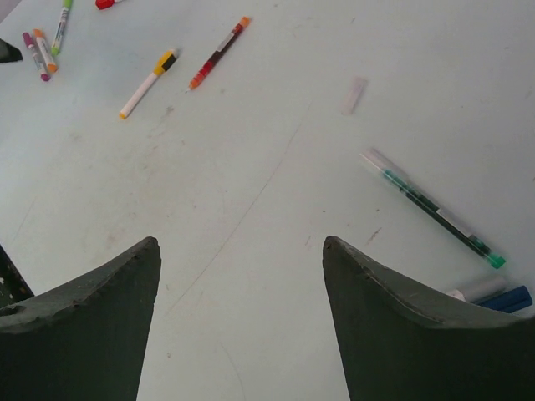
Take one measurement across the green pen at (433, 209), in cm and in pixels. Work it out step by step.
True size ≈ 14.0 cm
Endpoints: (366, 152), (501, 266)
Size in the image = sqrt((501 - 366)^2 + (266 - 152)^2) = 177 px
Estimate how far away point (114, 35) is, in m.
0.543
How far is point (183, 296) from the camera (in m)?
0.347
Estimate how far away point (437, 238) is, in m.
0.290
